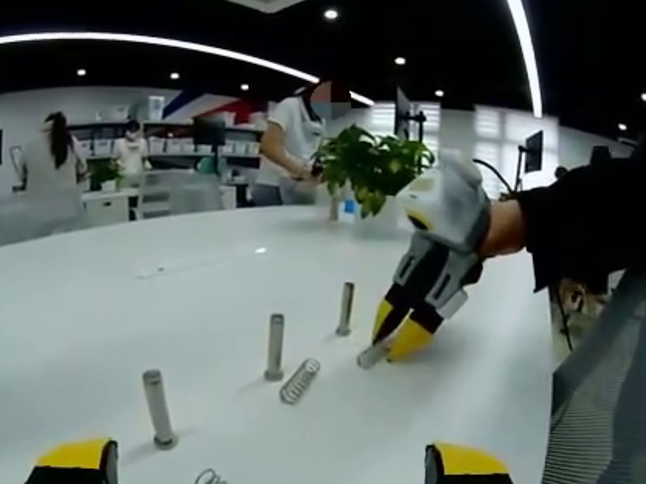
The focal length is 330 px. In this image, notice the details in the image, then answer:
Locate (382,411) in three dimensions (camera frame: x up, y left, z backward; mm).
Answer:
(-132, -51, -234)

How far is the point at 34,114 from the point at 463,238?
19.517 ft

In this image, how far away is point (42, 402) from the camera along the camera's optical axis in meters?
0.169

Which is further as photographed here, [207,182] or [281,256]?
[207,182]

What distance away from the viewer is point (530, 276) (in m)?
0.747

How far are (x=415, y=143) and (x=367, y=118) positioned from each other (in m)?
5.405

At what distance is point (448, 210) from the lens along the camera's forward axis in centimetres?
27.0

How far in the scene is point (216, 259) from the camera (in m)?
0.611

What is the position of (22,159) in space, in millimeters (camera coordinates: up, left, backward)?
(707, 2029, -1529)

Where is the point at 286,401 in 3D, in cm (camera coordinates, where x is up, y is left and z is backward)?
(-12.5, 2.7, -23.6)

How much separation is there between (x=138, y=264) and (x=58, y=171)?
192.3 cm

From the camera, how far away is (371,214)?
3.107ft

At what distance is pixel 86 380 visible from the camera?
0.698 ft

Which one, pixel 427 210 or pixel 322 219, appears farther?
pixel 322 219

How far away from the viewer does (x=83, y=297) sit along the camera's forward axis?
380 mm

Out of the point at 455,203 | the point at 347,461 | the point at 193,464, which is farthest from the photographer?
the point at 455,203

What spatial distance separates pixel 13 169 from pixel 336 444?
5529 mm

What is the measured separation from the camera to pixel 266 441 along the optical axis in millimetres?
190

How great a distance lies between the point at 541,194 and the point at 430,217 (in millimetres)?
153

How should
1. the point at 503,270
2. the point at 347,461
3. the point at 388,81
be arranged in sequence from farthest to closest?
the point at 388,81
the point at 503,270
the point at 347,461

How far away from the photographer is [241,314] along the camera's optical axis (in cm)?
38.7

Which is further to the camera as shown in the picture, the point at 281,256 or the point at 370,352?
the point at 281,256

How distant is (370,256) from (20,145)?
556.6 centimetres
